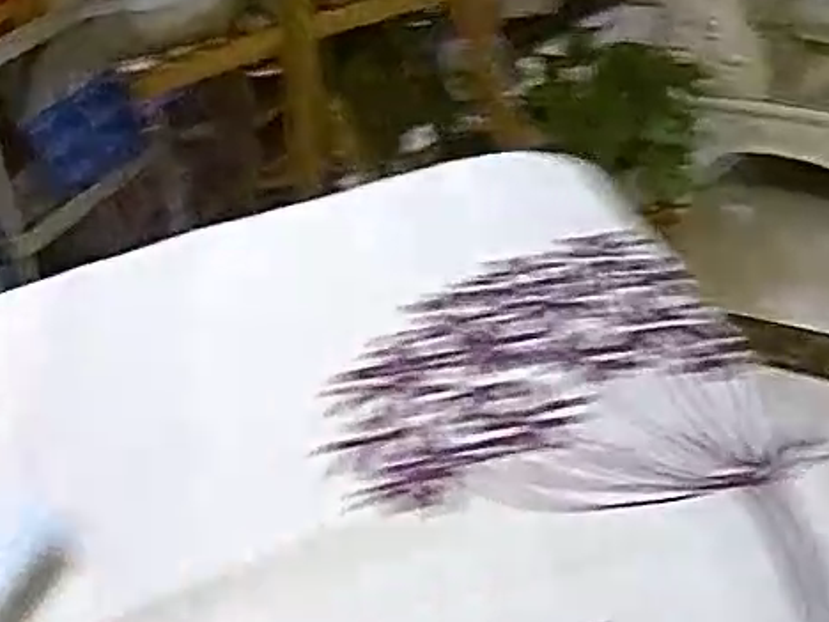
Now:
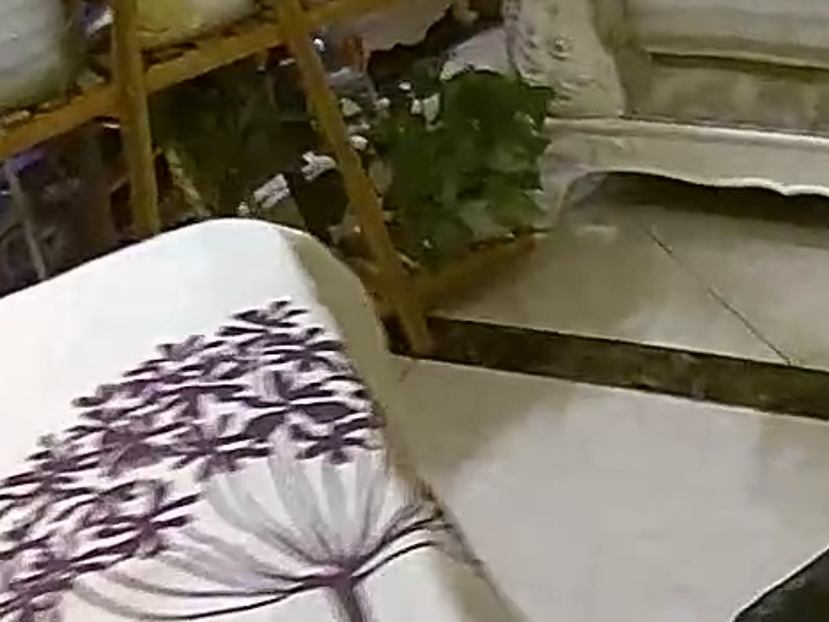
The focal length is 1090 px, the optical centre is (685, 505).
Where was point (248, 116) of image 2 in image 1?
[408, 69]
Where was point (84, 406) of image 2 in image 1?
[413, 312]
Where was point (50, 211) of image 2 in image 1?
[187, 150]
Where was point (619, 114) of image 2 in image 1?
[764, 97]
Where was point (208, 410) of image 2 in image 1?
[565, 323]
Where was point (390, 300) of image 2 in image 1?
hidden
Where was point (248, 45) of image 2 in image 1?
[414, 0]
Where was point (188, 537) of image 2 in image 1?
[576, 436]
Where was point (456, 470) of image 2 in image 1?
hidden
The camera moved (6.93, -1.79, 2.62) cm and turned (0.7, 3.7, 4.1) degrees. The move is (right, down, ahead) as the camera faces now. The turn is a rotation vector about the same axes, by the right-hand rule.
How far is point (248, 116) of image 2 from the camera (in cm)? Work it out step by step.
Same point in image 1: (408, 69)
Lens distortion: too large to triangulate
Estimated depth ≈ 115.3 cm
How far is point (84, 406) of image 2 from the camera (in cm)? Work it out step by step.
Same point in image 1: (413, 312)
Lens distortion: too large to triangulate
Estimated depth ≈ 27.2 cm
